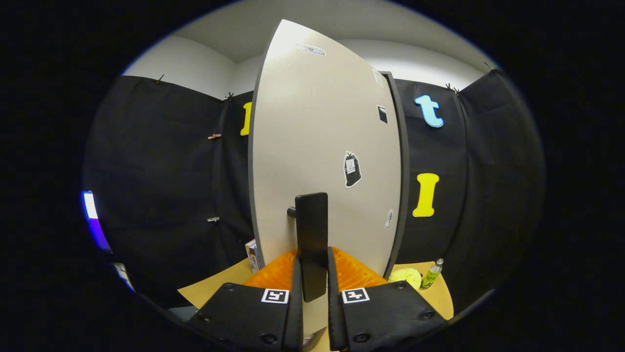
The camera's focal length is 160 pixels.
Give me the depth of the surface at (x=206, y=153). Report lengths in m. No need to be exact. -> 0.92 metres.
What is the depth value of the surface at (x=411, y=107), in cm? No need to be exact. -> 70 centimetres.
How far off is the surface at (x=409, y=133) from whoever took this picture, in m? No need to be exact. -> 0.73 metres from the camera.
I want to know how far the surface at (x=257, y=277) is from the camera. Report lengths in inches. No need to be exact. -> 3 inches.
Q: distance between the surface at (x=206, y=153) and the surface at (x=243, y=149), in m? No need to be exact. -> Around 0.28 metres.
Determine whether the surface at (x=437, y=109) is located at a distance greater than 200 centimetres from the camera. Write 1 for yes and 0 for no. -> 0
